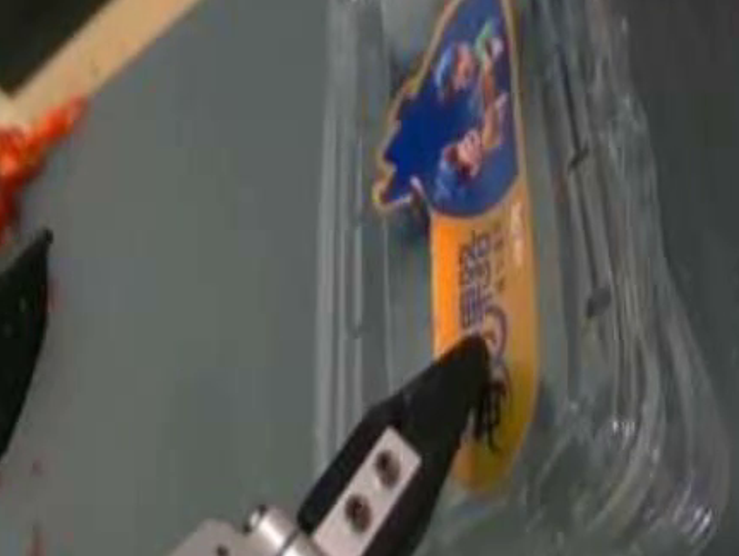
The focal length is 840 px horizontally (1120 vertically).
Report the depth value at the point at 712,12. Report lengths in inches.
10.5 inches
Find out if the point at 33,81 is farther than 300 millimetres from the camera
yes
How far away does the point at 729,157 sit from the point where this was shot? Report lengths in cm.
24.3 centimetres
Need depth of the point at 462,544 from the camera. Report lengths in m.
0.233 metres
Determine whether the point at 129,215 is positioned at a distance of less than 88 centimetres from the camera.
yes
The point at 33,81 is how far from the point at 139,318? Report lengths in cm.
31.2 centimetres
